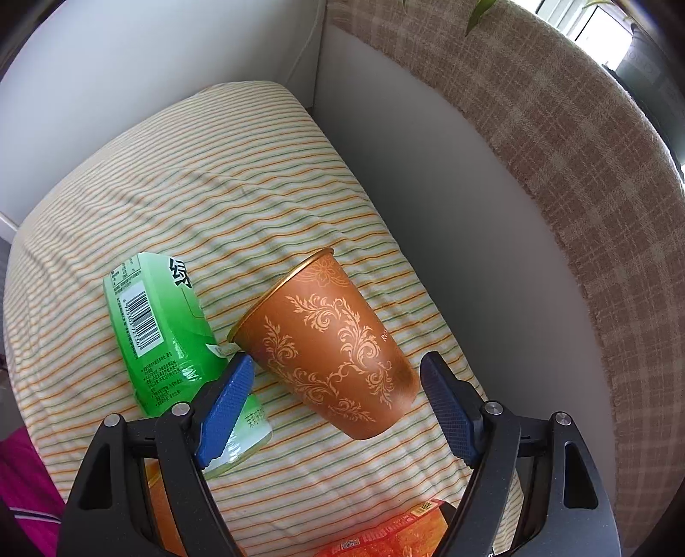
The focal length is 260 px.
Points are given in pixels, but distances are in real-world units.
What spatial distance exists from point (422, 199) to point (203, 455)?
0.29 meters

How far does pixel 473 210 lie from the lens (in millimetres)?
221

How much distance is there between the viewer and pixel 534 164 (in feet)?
0.47

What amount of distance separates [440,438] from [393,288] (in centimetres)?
11.2

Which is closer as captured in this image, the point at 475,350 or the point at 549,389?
the point at 549,389

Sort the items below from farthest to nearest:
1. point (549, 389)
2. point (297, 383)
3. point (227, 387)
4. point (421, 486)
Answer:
1. point (549, 389)
2. point (421, 486)
3. point (297, 383)
4. point (227, 387)

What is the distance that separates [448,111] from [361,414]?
0.818 ft

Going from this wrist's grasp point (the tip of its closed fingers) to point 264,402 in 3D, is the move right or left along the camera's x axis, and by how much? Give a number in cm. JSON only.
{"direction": "left", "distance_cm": 4.5}

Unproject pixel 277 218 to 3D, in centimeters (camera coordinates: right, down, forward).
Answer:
(-4.3, -4.7, 18.2)

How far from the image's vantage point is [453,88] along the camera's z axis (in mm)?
169

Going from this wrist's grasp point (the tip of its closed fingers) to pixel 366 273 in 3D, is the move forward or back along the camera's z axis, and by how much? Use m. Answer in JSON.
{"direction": "forward", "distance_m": 0.049}

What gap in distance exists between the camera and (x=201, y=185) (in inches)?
7.16

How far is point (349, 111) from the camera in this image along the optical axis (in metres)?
0.31

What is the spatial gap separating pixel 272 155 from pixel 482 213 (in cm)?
19.6

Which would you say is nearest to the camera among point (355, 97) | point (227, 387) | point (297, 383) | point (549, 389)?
point (227, 387)

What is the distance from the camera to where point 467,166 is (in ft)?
0.67

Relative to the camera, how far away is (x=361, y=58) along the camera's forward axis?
0.23 meters

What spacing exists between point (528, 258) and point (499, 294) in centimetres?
5.5

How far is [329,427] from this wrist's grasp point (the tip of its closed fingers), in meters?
0.05

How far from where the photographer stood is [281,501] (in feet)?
0.40

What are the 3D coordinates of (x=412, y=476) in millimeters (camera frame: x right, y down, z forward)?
(51, 130, 139)

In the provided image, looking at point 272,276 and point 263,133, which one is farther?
point 263,133

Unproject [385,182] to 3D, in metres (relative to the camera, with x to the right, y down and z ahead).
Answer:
(0.062, -0.131, 0.316)

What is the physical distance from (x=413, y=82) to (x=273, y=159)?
0.16m

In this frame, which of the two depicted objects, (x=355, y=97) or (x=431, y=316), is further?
(x=355, y=97)

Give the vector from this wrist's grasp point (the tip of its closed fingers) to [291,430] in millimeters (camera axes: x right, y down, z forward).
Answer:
(-28, 52, 11)

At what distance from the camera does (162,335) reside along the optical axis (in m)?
0.10
